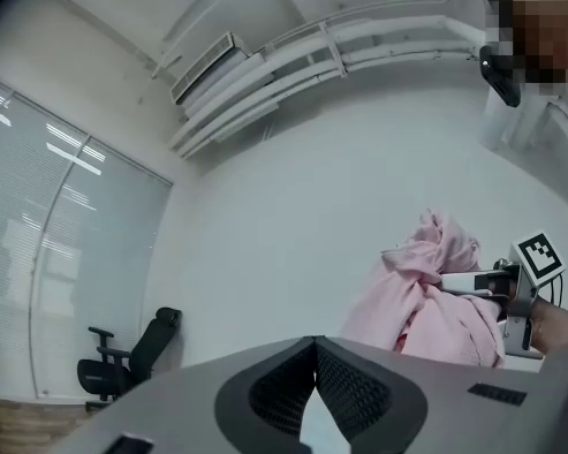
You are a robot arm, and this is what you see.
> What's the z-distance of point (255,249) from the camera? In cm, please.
115.5 cm
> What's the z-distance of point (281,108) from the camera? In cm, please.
179.6 cm
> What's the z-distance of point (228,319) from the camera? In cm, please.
107.1 cm
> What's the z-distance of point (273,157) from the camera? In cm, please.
145.4 cm
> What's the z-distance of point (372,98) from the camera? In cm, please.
112.1 cm
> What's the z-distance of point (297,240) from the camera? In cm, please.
98.3 cm
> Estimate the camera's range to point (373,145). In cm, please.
94.0 cm
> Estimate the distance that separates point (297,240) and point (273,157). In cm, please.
83.2 cm
